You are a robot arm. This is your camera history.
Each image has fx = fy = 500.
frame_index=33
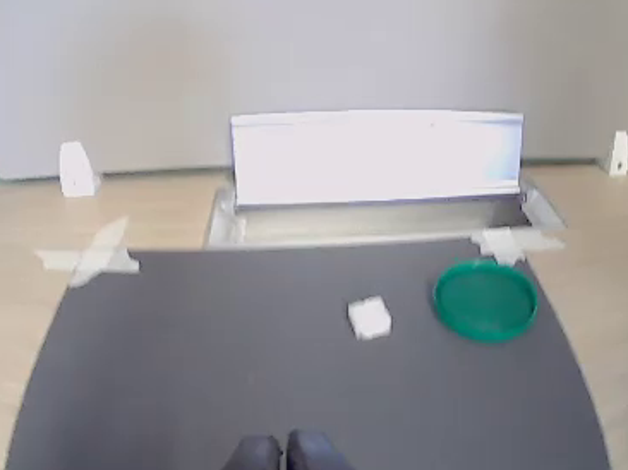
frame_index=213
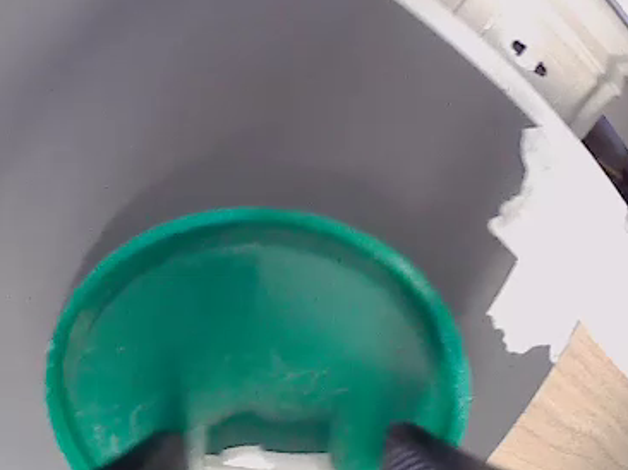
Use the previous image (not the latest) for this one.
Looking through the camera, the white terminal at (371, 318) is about 13.0 in away.
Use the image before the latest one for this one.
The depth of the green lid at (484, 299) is 13.6 in.
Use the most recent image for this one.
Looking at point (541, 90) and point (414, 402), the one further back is point (541, 90).
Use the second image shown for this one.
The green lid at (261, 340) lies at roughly 3.4 in from the camera.
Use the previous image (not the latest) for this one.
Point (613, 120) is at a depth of 19.2 in.
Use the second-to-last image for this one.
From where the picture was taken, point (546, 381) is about 10.6 in away.
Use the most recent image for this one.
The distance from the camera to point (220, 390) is 3.4 in.
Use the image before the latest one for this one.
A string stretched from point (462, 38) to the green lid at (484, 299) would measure 10.4 in.
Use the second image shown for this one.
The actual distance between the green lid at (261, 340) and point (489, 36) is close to 7.1 in.
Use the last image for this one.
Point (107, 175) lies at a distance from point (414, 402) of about 2.9 in.
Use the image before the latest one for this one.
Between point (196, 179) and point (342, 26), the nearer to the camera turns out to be point (342, 26).
